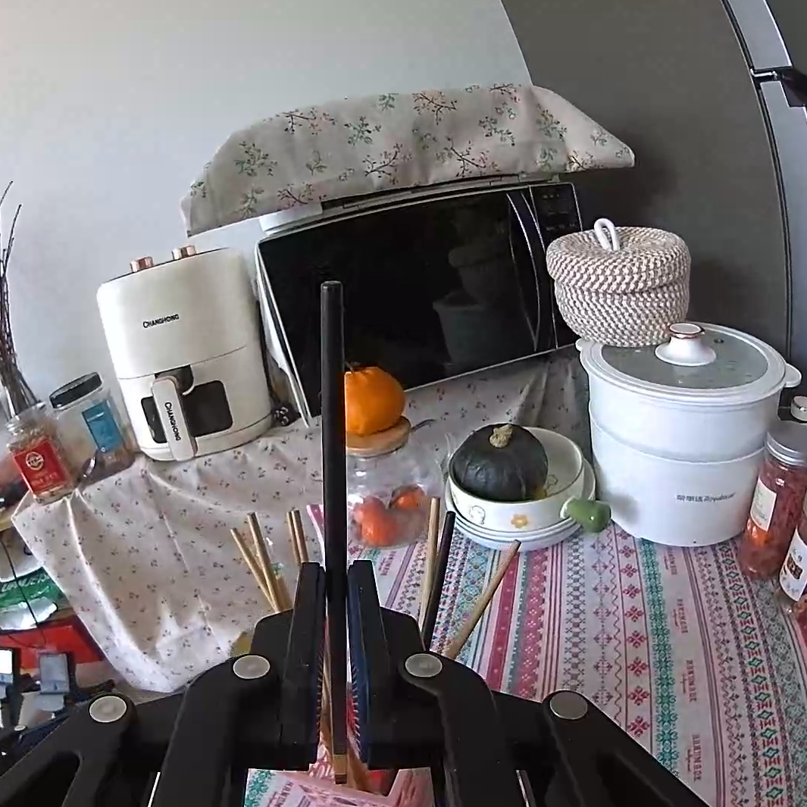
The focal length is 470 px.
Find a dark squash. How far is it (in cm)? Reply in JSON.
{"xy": [497, 461], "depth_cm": 44.7}
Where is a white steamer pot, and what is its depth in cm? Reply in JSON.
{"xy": [683, 414], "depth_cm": 30.9}
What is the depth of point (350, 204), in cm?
49.9
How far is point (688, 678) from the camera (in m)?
0.264
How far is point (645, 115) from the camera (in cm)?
44.6
